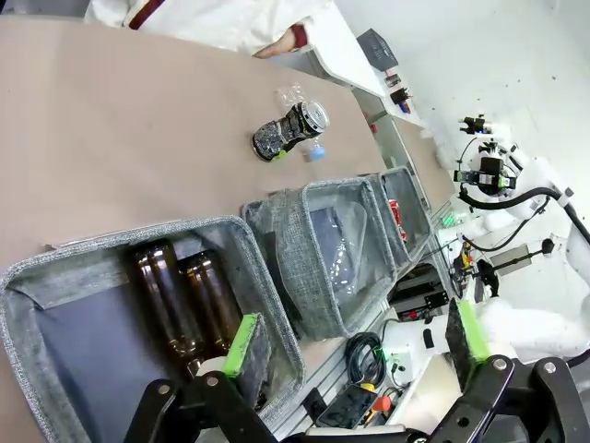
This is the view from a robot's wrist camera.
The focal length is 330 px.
- the point at x=238, y=195 distance from the point at x=127, y=283 (millimeters): 230
- depth excess of the point at x=321, y=221 over the point at x=197, y=87 (millimeters): 138
- camera-to-point at x=422, y=308 distance (millimeters): 1997
- distance from the point at x=366, y=77 to the point at x=422, y=308 (millimeters): 1446
